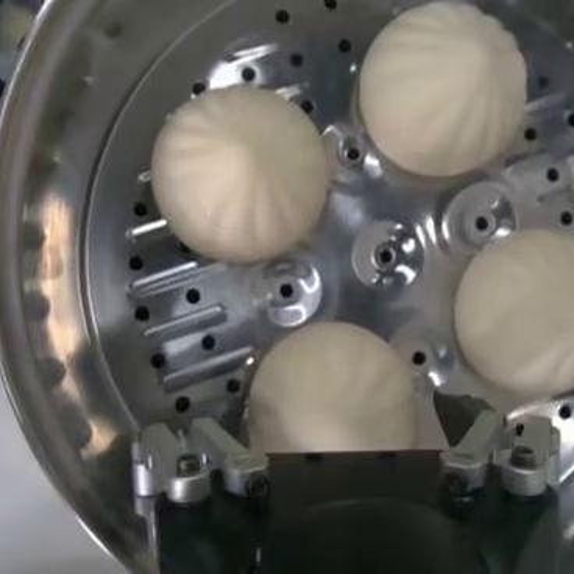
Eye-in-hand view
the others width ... 71 millimeters
